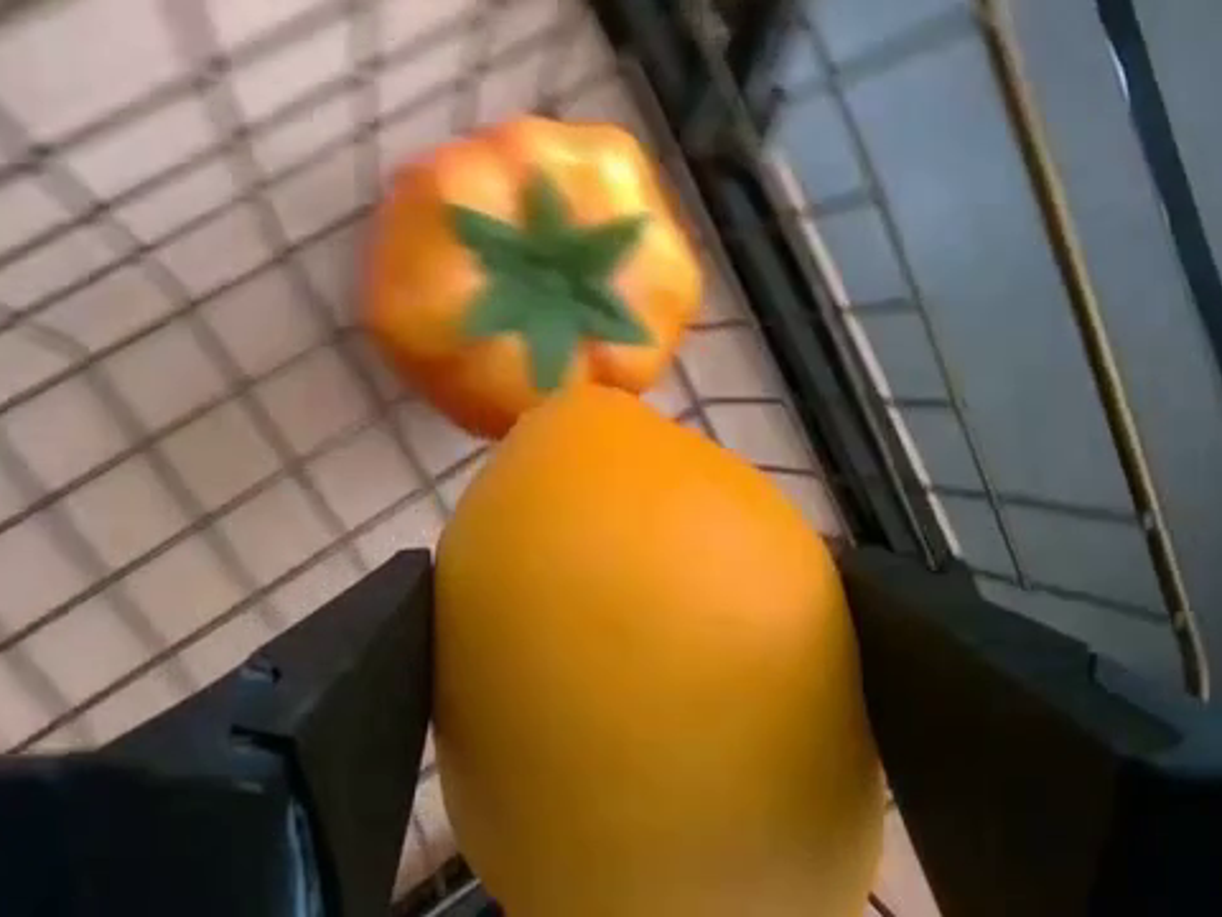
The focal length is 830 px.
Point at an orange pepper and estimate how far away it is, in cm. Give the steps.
Location: (533, 284)
Opposite edges: (374, 331), (674, 219)
Apparent span = √((674 - 374)² + (331 - 219)²) = 320 px
Actual span ≈ 7.2 cm
Depth = focal length · actual span / apparent span = 830 · 7.2 / 320 = 18.7 cm
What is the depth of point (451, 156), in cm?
17.9
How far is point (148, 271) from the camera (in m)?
0.21
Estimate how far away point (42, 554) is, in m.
0.21
